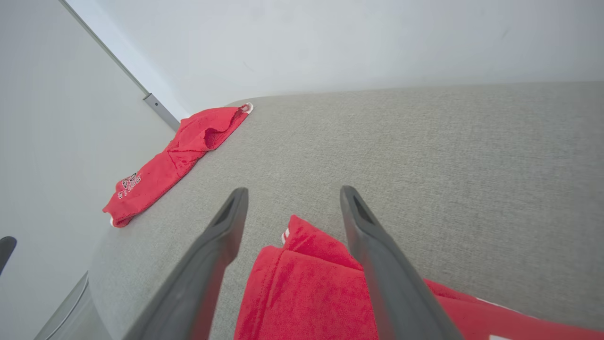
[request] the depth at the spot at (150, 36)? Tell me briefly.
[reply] The spot at (150, 36) has a depth from the camera of 77.1 centimetres.
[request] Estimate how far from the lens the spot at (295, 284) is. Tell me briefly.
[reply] The spot at (295, 284) has a depth from the camera of 16.1 centimetres.
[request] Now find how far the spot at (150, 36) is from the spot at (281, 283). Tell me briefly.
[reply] distance from the spot at (281, 283) to the spot at (150, 36) is roughly 98.7 centimetres
